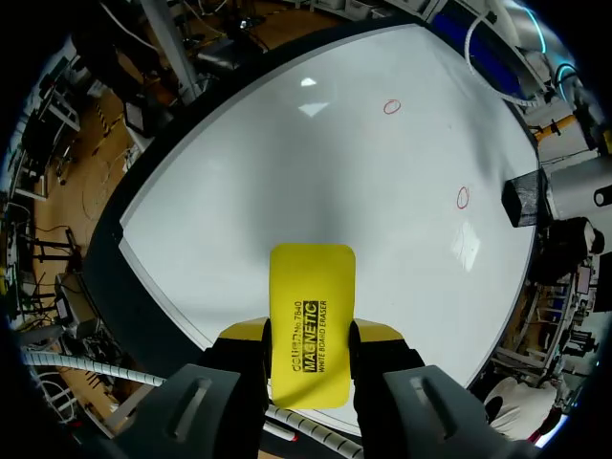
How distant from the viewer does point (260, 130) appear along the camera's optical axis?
0.199 meters

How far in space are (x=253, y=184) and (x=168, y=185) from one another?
10.4 cm

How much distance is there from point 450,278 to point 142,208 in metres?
0.392

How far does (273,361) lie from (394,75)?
15.22 inches

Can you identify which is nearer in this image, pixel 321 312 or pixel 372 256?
pixel 321 312

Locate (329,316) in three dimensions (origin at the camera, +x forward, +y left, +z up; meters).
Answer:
(0.095, -0.009, -0.042)

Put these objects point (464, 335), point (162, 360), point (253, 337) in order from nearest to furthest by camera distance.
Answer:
point (253, 337), point (162, 360), point (464, 335)

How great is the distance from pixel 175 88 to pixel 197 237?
131.4 centimetres

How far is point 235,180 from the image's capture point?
19.2 centimetres

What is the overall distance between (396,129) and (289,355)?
26.4cm

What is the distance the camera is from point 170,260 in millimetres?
177

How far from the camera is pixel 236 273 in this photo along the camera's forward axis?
0.606ft

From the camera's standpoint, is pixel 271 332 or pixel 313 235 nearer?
pixel 271 332

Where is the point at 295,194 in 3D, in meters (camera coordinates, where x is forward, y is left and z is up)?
(0.197, 0.015, 0.039)

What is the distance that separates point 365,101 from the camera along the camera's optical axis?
21.7cm

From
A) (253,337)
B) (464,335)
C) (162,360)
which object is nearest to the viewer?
(253,337)

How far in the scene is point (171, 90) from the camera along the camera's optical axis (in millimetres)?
793

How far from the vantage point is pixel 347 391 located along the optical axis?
0.086m

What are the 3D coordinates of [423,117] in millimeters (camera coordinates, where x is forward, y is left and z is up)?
(227, -165, 172)

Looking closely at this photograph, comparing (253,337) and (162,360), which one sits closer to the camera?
(253,337)

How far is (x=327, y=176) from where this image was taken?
0.202 meters

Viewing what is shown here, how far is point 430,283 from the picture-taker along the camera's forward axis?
0.673ft

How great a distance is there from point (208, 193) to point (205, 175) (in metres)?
0.022
